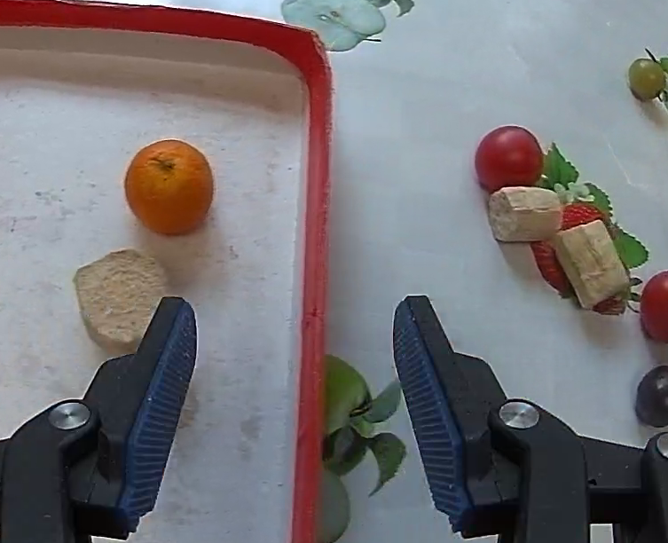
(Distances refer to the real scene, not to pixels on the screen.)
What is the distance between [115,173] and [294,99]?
92 mm

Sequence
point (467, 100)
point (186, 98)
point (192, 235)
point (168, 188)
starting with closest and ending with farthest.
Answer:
1. point (168, 188)
2. point (192, 235)
3. point (186, 98)
4. point (467, 100)

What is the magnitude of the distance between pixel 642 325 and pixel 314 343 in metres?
0.168

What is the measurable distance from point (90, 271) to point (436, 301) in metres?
0.134

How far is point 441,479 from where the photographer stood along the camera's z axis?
0.282 ft

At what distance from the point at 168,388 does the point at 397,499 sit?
12.0cm

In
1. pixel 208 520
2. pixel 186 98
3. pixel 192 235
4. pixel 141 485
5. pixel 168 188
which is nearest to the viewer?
pixel 141 485

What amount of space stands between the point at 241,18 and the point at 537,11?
0.728 ft

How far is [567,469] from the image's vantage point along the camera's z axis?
0.237ft

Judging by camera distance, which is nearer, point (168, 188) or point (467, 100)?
point (168, 188)

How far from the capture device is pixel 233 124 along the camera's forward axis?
0.782 ft

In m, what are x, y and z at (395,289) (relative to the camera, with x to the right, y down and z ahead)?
(0.025, 0.008, 0.222)

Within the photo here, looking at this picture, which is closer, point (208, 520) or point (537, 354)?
point (208, 520)

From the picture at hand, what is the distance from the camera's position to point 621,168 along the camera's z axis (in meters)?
0.280

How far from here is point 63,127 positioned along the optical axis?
0.718ft

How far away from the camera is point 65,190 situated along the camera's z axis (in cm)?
20.6

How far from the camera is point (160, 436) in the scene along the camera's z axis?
89 millimetres

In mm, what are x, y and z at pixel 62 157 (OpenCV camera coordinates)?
(-117, -46, 212)

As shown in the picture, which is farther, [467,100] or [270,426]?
[467,100]

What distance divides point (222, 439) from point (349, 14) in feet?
0.786

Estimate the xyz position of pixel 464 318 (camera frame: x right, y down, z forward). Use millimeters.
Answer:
(54, 21, 221)

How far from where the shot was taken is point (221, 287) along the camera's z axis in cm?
20.5

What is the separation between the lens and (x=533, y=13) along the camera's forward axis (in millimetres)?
331
